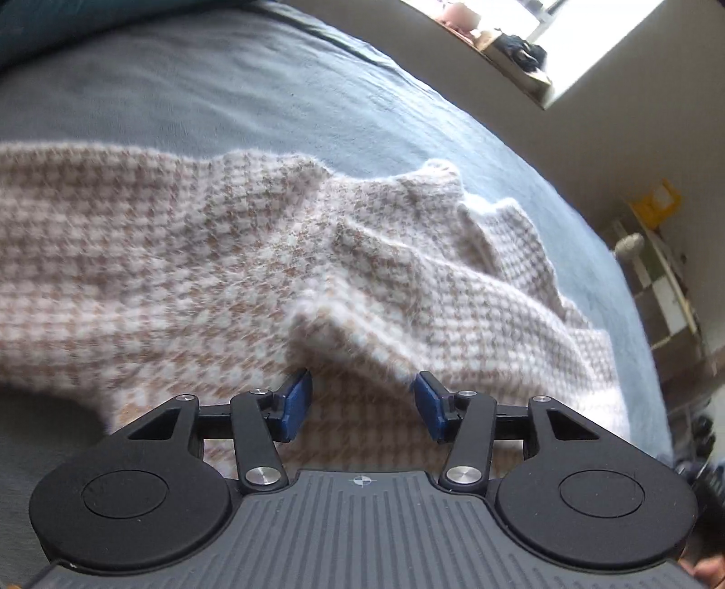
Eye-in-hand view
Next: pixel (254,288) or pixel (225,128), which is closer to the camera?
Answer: Pixel (254,288).
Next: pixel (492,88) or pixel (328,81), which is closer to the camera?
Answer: Pixel (328,81).
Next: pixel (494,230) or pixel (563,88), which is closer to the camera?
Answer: Pixel (494,230).
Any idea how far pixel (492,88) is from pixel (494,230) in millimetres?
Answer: 1246 mm.
